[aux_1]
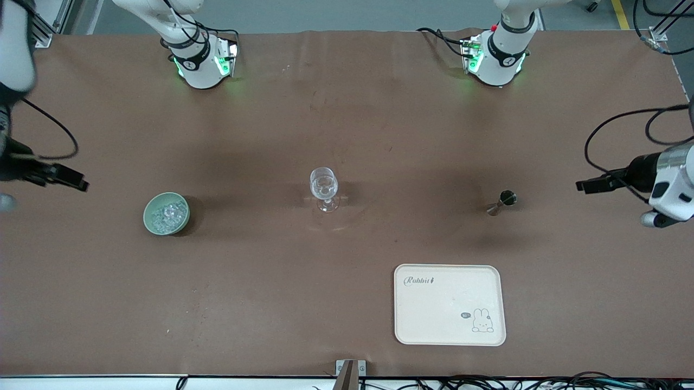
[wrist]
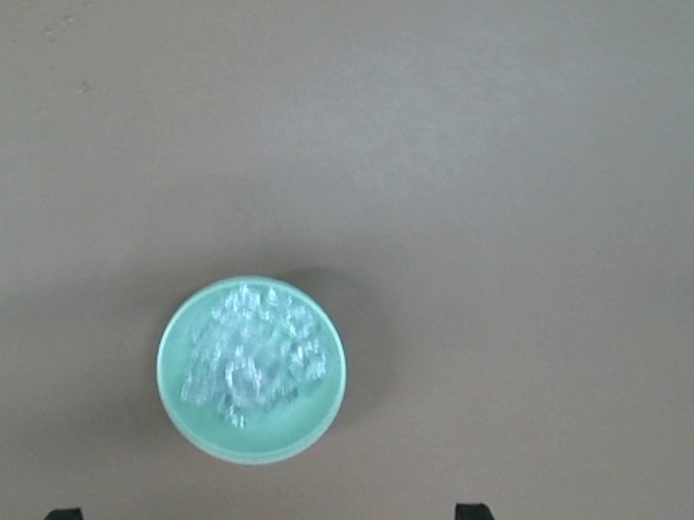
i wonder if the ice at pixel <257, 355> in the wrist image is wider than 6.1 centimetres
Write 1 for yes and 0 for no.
1

